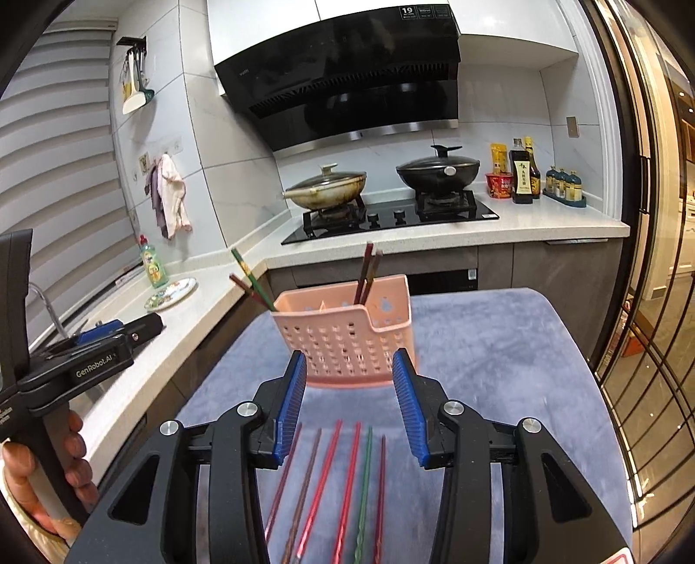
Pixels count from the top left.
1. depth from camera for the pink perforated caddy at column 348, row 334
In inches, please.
13.5 in.
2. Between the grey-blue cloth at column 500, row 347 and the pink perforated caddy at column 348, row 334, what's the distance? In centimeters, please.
24.9 cm.
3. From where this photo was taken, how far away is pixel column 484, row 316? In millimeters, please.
456 mm.
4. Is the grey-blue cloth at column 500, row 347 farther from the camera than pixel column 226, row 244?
No.
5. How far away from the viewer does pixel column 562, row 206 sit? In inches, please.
31.2 in.
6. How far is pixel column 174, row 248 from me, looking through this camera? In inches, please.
36.2 in.
